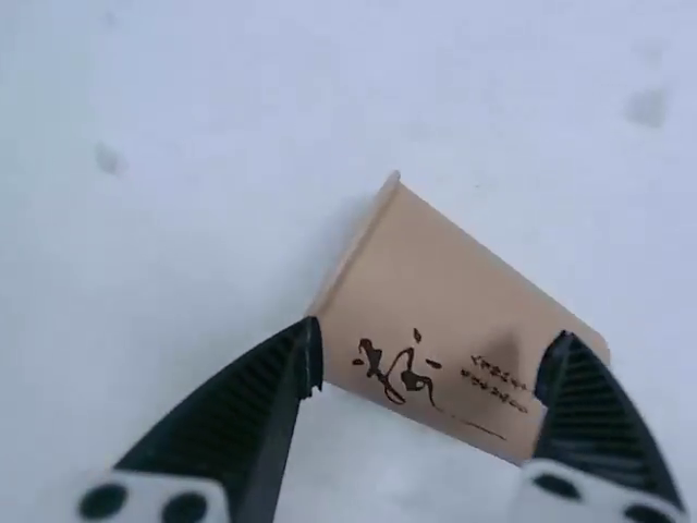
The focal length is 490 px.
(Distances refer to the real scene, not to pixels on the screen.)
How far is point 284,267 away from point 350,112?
7.3cm

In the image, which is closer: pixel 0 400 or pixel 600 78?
pixel 600 78

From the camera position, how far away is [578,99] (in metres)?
0.185

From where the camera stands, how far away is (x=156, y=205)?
0.777ft

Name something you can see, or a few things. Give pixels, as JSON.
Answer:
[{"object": "paper cup", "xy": [457, 288]}]

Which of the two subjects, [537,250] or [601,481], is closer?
[601,481]

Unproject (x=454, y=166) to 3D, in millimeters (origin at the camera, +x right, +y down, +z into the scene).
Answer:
(39, -39, 199)

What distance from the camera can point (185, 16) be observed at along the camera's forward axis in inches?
8.73

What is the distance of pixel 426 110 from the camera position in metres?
0.200

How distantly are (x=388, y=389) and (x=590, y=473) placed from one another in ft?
0.241

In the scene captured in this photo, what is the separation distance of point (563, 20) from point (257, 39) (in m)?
0.124

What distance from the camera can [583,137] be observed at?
18.6cm

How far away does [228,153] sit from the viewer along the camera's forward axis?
0.223 metres

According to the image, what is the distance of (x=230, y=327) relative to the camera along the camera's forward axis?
0.233 meters

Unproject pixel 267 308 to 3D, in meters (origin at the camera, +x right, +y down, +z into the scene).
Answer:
(-0.042, 0.022, 0.227)

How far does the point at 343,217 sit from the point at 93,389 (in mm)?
166

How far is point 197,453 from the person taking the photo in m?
0.086
